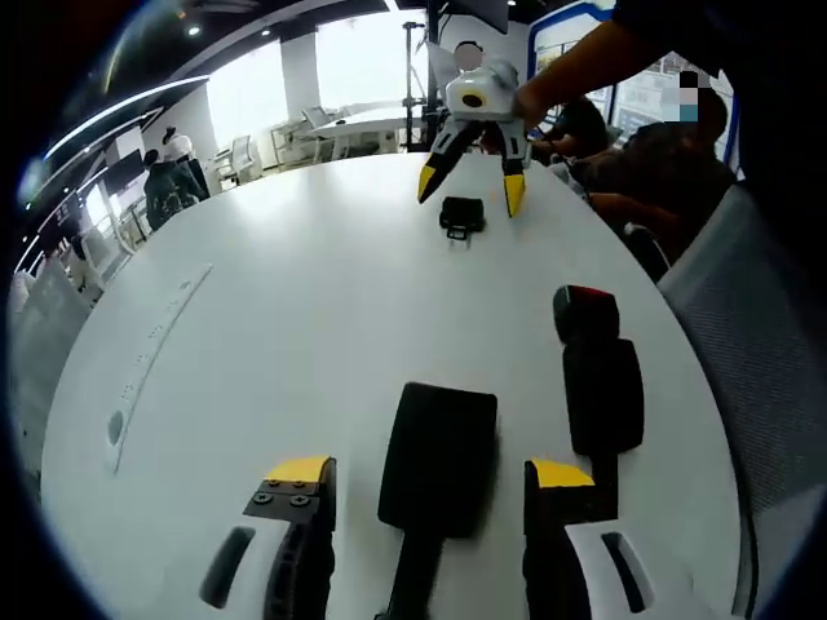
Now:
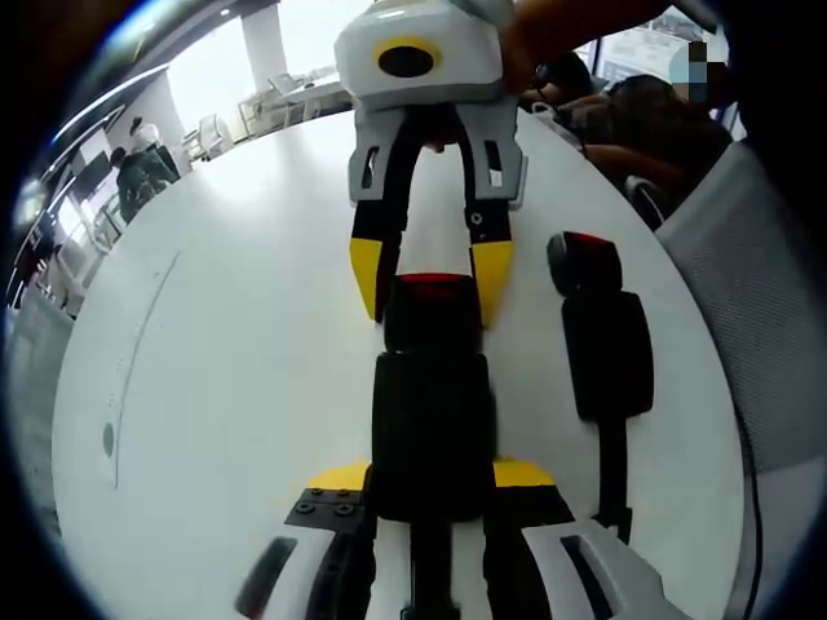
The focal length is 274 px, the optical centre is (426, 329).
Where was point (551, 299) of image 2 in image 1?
[554, 346]
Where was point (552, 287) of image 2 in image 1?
[555, 336]
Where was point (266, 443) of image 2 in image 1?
[280, 453]
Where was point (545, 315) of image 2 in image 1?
[548, 361]
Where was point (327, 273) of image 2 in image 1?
[353, 307]
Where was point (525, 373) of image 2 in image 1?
[526, 411]
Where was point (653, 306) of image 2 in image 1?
[650, 354]
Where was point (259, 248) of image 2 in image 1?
[288, 276]
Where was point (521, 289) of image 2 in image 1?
[527, 337]
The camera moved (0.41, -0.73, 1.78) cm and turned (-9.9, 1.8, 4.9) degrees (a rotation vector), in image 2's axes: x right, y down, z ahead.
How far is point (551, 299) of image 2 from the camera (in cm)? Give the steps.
In image 1: (554, 346)
Lens distortion: too large to triangulate
Depth ≈ 16.8 cm
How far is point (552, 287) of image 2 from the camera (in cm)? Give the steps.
In image 1: (555, 336)
Lens distortion: too large to triangulate
Depth ≈ 17.2 cm
